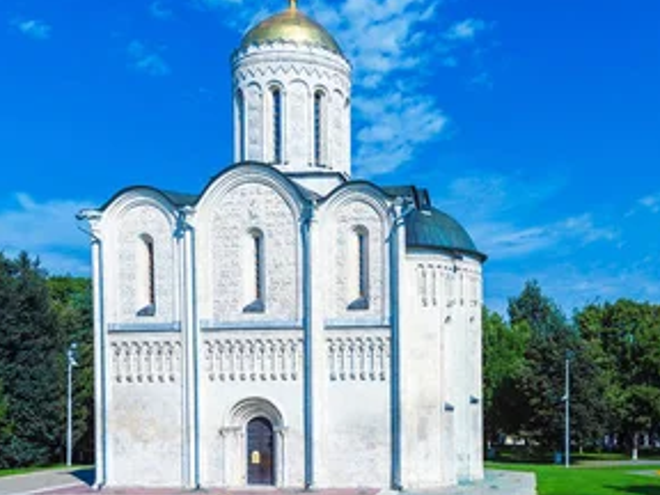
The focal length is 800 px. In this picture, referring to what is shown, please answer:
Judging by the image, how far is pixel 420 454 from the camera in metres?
31.1

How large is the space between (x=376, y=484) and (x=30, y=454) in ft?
79.2

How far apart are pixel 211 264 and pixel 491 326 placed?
31.8 meters

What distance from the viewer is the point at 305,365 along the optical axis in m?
31.8

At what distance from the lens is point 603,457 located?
5613cm

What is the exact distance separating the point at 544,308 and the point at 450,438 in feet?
112

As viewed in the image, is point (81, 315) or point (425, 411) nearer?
point (425, 411)

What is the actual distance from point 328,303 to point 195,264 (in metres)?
5.64

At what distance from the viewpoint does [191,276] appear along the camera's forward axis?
3340cm

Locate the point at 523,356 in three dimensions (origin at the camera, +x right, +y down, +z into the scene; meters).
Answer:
(14.06, 7.89, 56.76)

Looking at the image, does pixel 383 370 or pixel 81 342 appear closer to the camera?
pixel 383 370

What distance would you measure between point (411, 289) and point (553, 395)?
2101 centimetres

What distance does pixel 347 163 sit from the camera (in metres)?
37.8

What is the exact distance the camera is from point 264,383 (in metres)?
32.2

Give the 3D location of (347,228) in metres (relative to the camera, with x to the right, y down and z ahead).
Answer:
(0.75, -0.75, 32.70)

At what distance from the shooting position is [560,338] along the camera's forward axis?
4931cm

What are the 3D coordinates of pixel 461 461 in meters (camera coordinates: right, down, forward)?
(5.61, 9.18, 33.39)

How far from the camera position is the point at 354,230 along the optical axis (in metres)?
32.7

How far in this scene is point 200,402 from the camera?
3265 centimetres

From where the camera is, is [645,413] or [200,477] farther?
[645,413]

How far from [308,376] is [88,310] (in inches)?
1346

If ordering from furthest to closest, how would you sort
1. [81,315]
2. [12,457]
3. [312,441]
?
[81,315]
[12,457]
[312,441]

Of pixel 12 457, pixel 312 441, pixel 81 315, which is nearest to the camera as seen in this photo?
pixel 312 441
